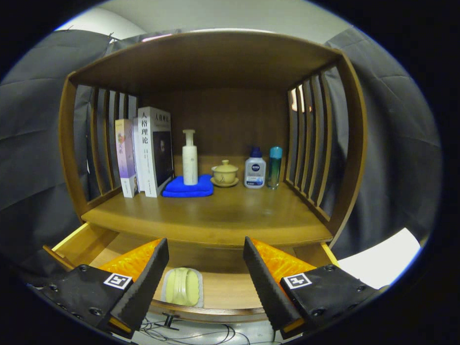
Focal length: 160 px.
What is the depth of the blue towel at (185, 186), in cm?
43.6
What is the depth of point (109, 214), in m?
0.308
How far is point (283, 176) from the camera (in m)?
0.520
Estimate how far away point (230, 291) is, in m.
0.224
